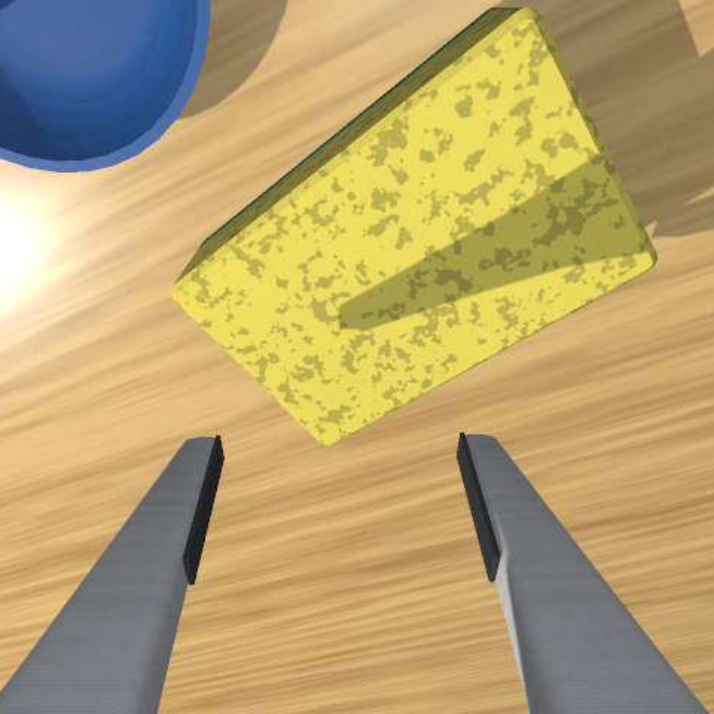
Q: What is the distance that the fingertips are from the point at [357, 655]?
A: approximately 23.8cm
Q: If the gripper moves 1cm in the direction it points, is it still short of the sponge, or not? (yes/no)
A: yes
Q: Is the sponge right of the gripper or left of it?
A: right
